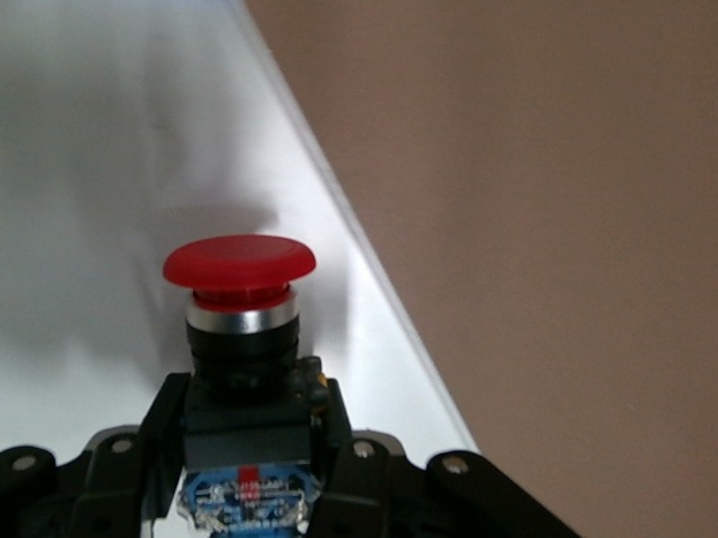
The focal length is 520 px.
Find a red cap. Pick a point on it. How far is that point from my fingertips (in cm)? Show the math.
Where the fingertips would meet: pixel (256, 407), depth: about 16.4 cm
Red cap: pixel (240, 273), depth: about 13.2 cm
Ahead = object depth - fingertip depth = 13.2 - 16.4 = -3.2 cm
Right of the fingertips: about -0.2 cm
Down from the fingertips: about -4.6 cm
Total distance = sqrt(ahead^2 + right^2 + down^2) = sqrt((-3.2)^2 + (-0.2)^2 + (-4.6)^2) = 5.6 cm
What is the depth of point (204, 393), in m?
0.137
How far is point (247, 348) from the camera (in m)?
0.133
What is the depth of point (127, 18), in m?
0.160
